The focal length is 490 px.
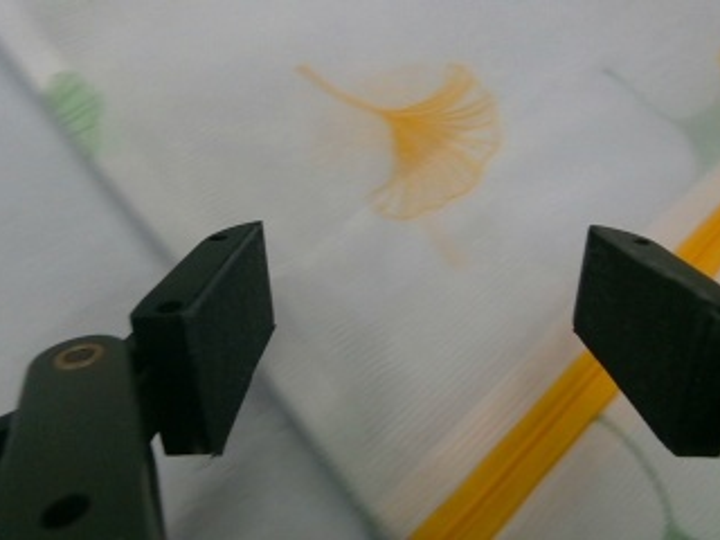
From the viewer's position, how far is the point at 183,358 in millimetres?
72

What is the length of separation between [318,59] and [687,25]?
0.138 m

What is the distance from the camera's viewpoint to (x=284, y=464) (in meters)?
0.116

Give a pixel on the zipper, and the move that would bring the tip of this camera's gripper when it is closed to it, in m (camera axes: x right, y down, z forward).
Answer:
(577, 394), offset (0.046, 0.038, 0.018)

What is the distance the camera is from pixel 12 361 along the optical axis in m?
0.118

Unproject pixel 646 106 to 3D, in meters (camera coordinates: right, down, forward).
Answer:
(0.097, -0.055, 0.158)

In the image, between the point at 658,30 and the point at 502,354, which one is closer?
the point at 502,354

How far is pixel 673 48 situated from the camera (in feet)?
0.550

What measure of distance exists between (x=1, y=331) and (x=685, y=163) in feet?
0.655

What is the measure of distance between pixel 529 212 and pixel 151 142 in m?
0.111

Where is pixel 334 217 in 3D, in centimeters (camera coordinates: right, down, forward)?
(-0.7, -1.5, 13.9)

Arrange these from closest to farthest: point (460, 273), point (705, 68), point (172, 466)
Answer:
point (172, 466) → point (460, 273) → point (705, 68)

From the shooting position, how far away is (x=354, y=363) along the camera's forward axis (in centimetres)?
12.5

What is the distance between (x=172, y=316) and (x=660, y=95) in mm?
171

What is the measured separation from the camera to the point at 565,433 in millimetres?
122

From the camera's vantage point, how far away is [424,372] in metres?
0.125

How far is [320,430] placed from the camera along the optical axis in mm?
119

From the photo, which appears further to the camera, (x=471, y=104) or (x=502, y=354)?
(x=471, y=104)
